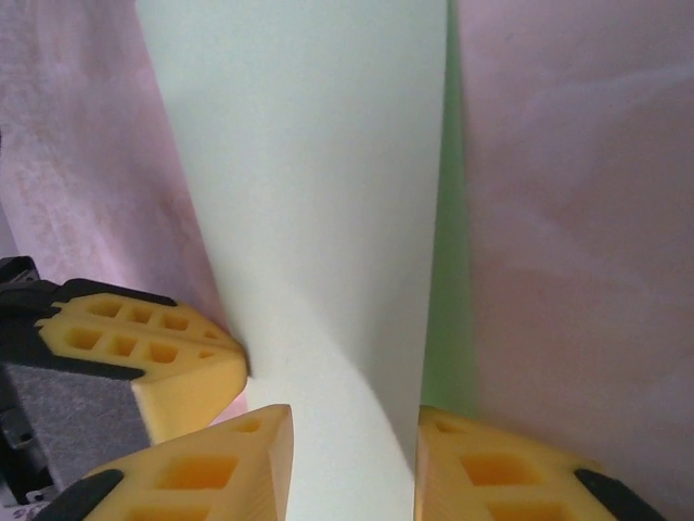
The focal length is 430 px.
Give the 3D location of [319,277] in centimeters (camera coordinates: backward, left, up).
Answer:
(-11.1, 0.7, -0.3)

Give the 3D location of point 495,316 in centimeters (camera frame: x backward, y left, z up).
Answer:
(-7.9, -2.7, -0.9)

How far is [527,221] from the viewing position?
0.228 feet

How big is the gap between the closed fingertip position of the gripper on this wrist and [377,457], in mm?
30

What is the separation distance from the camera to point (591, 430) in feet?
0.24

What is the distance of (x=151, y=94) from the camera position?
0.488 ft

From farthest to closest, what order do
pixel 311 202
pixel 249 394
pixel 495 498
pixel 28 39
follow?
pixel 28 39
pixel 249 394
pixel 311 202
pixel 495 498

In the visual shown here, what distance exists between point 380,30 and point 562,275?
54 millimetres

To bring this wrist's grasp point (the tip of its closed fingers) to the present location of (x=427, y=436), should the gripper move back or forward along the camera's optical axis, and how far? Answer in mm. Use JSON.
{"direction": "back", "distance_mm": 18}

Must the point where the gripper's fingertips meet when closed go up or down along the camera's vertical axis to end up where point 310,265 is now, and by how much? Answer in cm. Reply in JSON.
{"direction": "up", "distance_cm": 3.5}

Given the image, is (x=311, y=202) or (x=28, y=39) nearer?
(x=311, y=202)

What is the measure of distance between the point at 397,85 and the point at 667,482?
0.261 feet

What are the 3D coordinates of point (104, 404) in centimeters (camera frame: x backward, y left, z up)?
(-12.3, 7.1, -4.1)

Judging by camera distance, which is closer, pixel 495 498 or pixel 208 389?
pixel 495 498

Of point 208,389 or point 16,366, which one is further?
point 208,389

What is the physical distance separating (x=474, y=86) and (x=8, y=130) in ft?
1.35

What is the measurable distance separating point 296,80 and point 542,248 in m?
0.07

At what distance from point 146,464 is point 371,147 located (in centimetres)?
6.9

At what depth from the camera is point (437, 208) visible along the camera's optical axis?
8.0 cm

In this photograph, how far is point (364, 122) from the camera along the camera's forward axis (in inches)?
3.38

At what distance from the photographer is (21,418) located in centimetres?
12.6

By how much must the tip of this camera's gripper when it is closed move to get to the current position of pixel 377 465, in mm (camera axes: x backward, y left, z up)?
(-24, -8, -20)

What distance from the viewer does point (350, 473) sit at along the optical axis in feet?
0.42

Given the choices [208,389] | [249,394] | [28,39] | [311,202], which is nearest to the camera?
[311,202]

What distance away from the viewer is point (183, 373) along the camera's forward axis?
132mm

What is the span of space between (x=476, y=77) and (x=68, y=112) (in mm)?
229

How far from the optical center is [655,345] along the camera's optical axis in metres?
0.06
